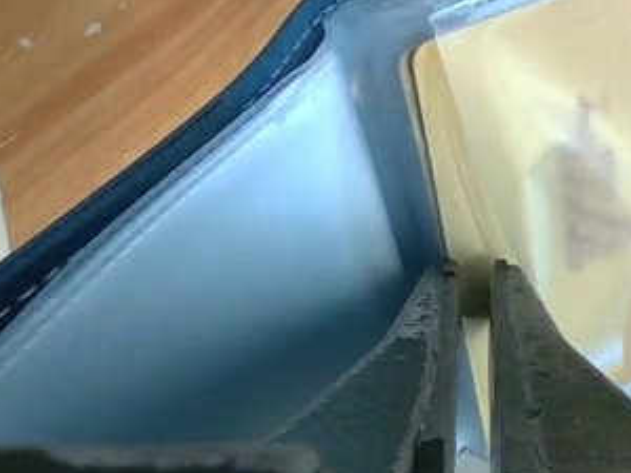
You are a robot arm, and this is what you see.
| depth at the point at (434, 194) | 0.130 meters |
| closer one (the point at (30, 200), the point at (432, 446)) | the point at (432, 446) |
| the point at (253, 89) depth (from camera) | 0.115 meters |
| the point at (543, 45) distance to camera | 0.127 meters |
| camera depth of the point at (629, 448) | 0.075 meters |
